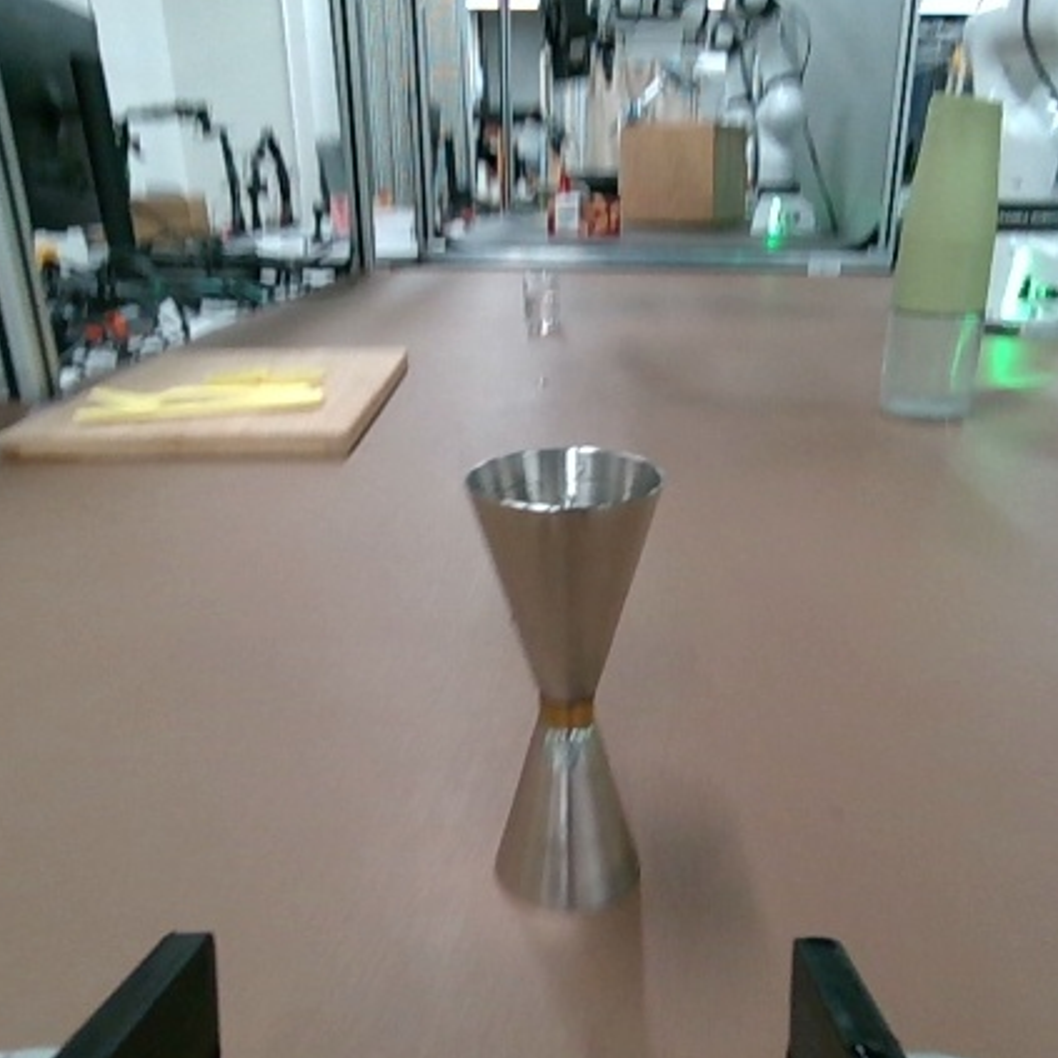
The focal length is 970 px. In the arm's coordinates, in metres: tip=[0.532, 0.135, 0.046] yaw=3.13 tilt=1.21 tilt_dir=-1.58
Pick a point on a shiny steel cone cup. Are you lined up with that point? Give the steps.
Shiny steel cone cup: at (564, 513)
Going straight down, the gripper lands: below the picture
Error right in the picture ≈ 0.010 m
Error up in the picture ≈ 0.077 m
Picture right, in the arm's axes = (cos(yaw), sin(yaw)) = (cos(3.13), sin(3.13)) = (-1.000, 0.012)
Picture up, in the arm's axes = (-sin(yaw), cos(yaw)) = (-0.012, -1.000)
Move = error right · picture right + error up · picture up = 0.010 · (-1.000, 0.012) + 0.077 · (-0.012, -1.000) = (-0.011, -0.077) m
New position = tip + move = (0.532, 0.135) + (-0.011, -0.077) = (0.521, 0.058) m
Distance to move = √((-0.011)² + (-0.077)²) = 0.078 m
Lined up (within 0.02 m)? 0.078 ≥ 0.02, so no
